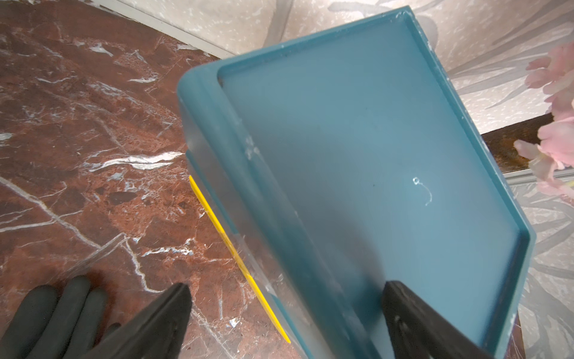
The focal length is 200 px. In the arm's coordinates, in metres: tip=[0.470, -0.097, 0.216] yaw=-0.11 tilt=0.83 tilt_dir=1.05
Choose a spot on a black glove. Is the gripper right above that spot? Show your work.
Black glove: at (52, 328)
Going straight down, the gripper lands at: (285, 292)
Error right in the picture ≈ -0.155 m
Error up in the picture ≈ -0.050 m
Picture right, in the arm's axes = (cos(yaw), sin(yaw)) = (cos(-0.11), sin(-0.11)) = (0.994, -0.110)
Picture up, in the arm's axes = (-sin(yaw), cos(yaw)) = (0.110, 0.994)
Move = error right × picture right + error up × picture up = -0.155 × (0.994, -0.110) + (-0.050) × (0.110, 0.994) = (-0.160, -0.033) m
Target = tip + move = (0.470, -0.097) + (-0.160, -0.033) = (0.310, -0.130) m
Length of the move = √((-0.160)² + (-0.033)²) = 0.163 m
Lined up (within 0.02 m)? 0.163 ≥ 0.02, so no
